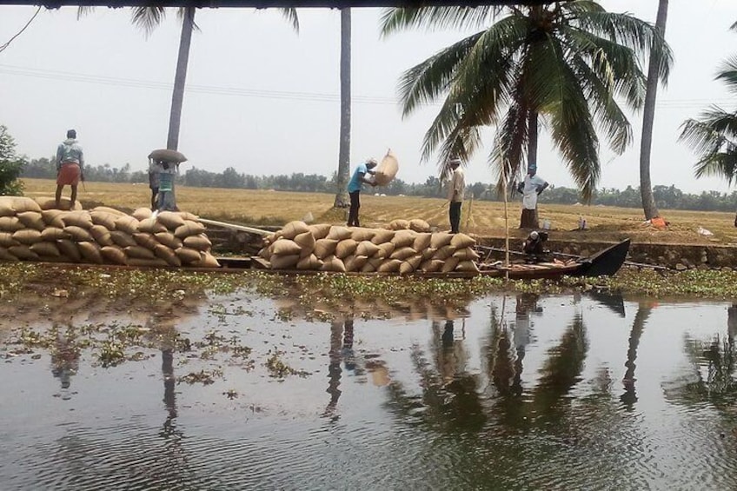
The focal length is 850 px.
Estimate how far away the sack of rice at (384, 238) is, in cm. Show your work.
Edges: (370, 240), (394, 233)
Physical span ≈ 41.1 cm
Span in the image = √((394 − 370)² + (240 − 233)²) = 25 px
Depth = focal length × physical span / span in the image = 850 × 41.1 / 25 = 1397.4 cm
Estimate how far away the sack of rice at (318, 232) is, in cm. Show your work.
Edges: (309, 227), (330, 227)
Physical span ≈ 34.4 cm
Span in the image = 330 − 309 = 21 px
Depth = focal length × physical span / span in the image = 850 × 34.4 / 21 = 1392.4 cm
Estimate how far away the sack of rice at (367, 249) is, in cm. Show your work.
Edges: (356, 248), (379, 248)
Physical span ≈ 37.3 cm
Span in the image = 379 − 356 = 23 px
Depth = focal length × physical span / span in the image = 850 × 37.3 / 23 = 1378.5 cm
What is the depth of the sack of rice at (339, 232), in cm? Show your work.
Edges: (326, 235), (350, 236)
Physical span ≈ 38.7 cm
Span in the image = √((350 − 326)² + (236 − 235)²) = 24 px
Depth = focal length × physical span / span in the image = 850 × 38.7 / 24 = 1370.6 cm
